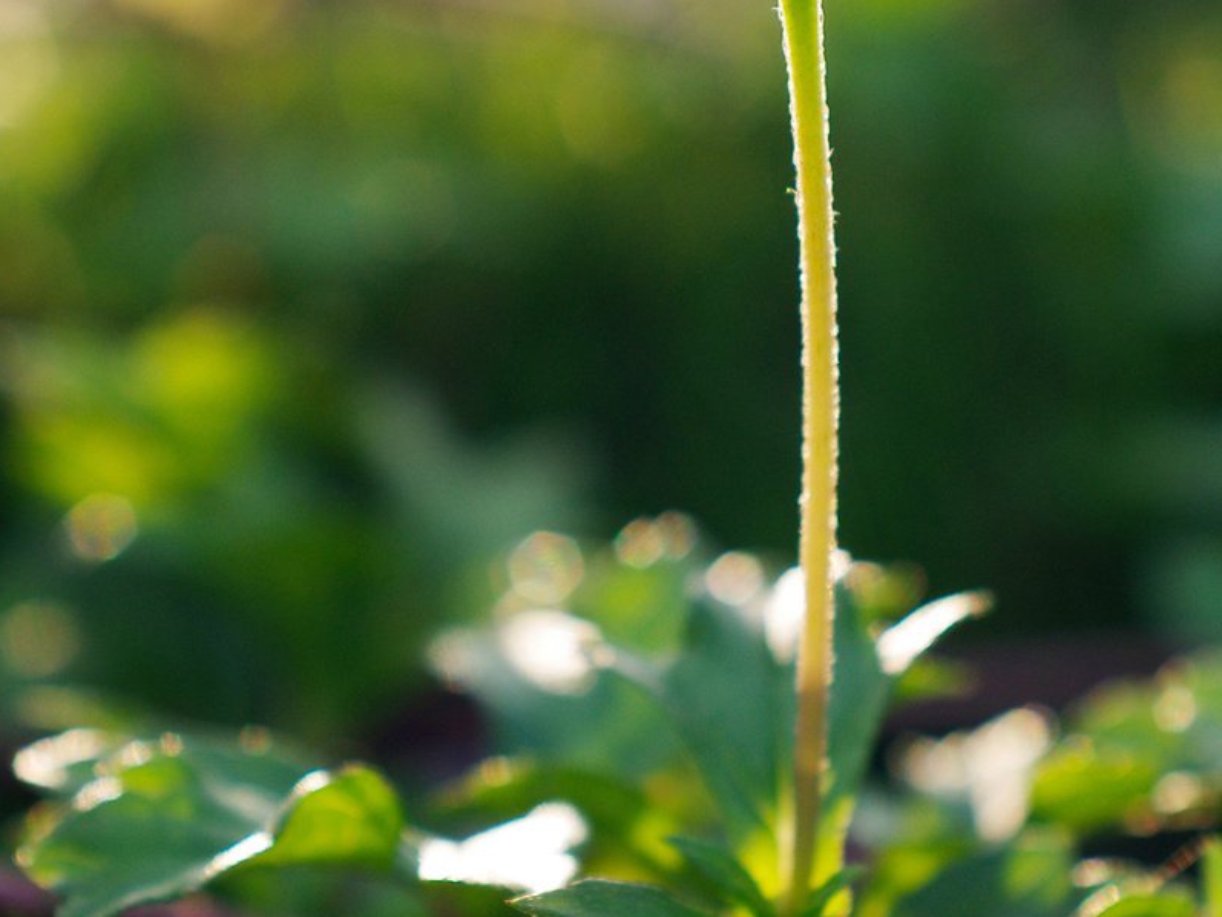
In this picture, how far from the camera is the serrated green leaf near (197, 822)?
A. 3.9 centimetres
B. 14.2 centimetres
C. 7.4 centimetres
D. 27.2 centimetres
B
